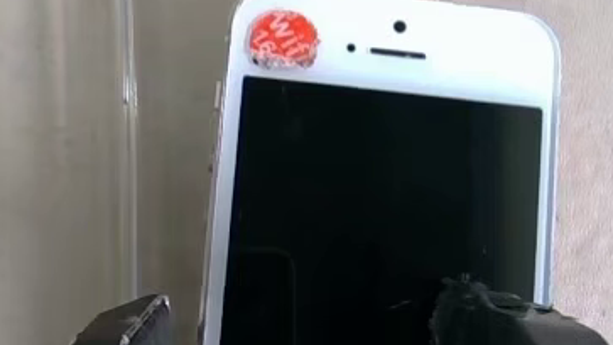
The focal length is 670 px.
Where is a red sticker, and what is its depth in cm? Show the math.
Pixel: (281, 39)
Edges: (249, 38), (318, 38)
Span in the image = 318 - 249 = 69 px
Real span ~ 1.1 cm
Distance = focal length * real span / span in the image = 670 * 1.1 / 69 = 10.7 cm
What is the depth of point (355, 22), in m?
0.106
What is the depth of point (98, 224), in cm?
11.8
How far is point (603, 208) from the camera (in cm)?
12.6
